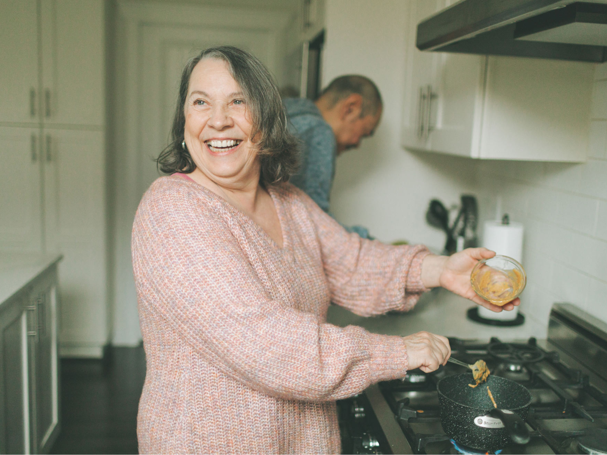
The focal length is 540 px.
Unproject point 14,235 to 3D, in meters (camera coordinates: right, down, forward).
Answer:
(-1.60, 0.05, 3.04)

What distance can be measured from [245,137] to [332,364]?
48 centimetres

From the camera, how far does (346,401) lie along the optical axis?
138 cm

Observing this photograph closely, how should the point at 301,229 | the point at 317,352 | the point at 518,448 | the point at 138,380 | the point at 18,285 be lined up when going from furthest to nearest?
the point at 138,380 > the point at 18,285 > the point at 301,229 > the point at 518,448 > the point at 317,352

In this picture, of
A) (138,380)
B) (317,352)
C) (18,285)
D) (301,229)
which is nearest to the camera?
(317,352)

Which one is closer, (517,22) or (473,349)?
(517,22)

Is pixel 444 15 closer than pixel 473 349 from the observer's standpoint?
Yes

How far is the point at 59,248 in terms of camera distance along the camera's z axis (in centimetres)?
312

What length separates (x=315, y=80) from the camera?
2.38 meters

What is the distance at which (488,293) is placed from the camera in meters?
1.14

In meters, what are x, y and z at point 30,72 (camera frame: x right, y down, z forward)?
(-1.44, -0.82, 2.89)

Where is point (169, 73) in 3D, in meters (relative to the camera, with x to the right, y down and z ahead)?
(-0.82, -0.95, 3.35)

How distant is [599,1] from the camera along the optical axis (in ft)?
2.67

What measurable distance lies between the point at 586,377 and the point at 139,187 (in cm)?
277

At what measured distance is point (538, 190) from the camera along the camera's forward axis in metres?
1.75

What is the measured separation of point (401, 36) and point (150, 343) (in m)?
1.74

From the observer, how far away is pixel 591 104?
1.47 m

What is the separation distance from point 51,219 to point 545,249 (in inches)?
101

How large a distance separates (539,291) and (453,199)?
0.78 meters

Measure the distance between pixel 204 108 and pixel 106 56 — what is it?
89.8 inches

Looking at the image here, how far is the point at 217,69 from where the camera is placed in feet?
3.37

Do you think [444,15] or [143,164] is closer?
[444,15]

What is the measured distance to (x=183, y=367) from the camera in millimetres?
947
